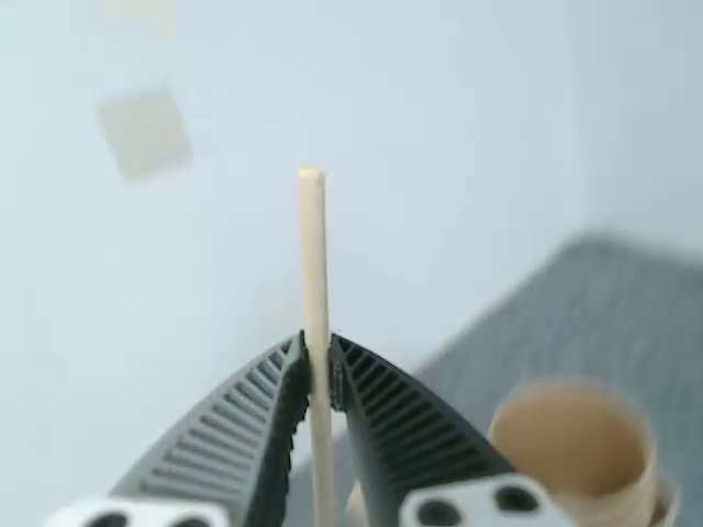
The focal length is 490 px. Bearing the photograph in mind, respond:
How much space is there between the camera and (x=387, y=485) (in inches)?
3.20

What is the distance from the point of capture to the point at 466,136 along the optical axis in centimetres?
57.4

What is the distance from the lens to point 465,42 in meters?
0.536

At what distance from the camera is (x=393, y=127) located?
51.0 cm

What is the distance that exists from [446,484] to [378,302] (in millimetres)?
480

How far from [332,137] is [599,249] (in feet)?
1.511

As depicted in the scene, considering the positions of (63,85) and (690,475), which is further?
(690,475)

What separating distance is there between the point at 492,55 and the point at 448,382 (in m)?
0.379

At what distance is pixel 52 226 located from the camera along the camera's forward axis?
35.4cm

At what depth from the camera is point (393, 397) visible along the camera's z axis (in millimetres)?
102

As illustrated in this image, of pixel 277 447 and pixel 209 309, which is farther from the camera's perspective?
pixel 209 309

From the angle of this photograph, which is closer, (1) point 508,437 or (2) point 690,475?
(1) point 508,437

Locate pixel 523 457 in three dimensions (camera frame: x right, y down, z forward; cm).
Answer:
(10.0, 11.1, 28.6)

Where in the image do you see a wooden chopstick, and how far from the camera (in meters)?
(313, 253), 0.120 meters

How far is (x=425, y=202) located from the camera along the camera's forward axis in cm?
56.4

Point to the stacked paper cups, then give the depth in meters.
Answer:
(570, 450), 0.287 meters

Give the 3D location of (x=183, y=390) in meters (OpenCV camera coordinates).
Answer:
(-0.148, 0.114, 0.447)

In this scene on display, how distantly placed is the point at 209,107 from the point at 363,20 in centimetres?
17.0

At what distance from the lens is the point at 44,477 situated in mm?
394
